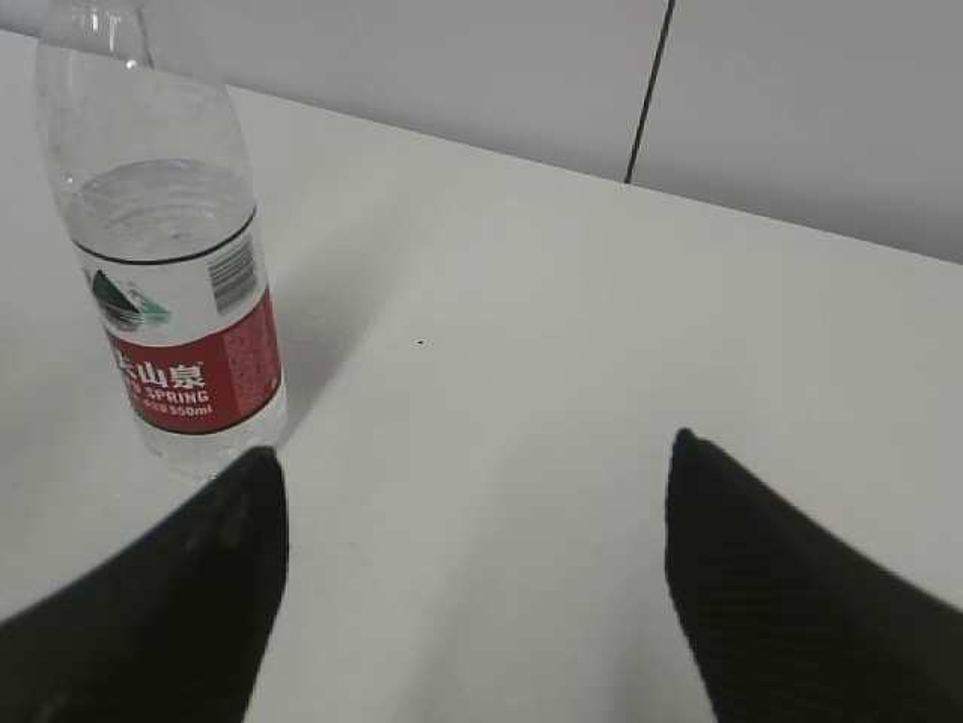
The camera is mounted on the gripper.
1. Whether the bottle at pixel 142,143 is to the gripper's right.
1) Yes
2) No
2
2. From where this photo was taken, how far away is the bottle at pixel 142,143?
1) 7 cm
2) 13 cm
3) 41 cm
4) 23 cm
4
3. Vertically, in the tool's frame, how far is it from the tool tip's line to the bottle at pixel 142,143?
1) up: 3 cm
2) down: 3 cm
1
